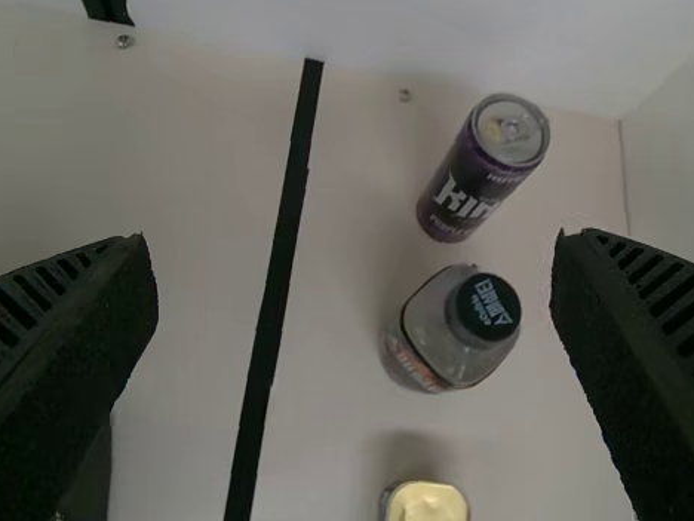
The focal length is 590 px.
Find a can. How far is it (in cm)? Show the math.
Position in the image: (482, 171)
Opposite edges: (448, 151), (514, 189)
Span in pixels = sqrt((514 - 448)^2 + (189 - 151)^2) = 76 px
Actual span ≈ 5.2 cm
Distance = focal length * actual span / span in pixels = 590 * 5.2 / 76 = 40.4 cm
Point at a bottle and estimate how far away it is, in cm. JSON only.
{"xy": [439, 337], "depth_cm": 33.6}
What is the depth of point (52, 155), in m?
0.464
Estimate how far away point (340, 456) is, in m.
0.425
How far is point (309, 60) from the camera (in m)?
0.545
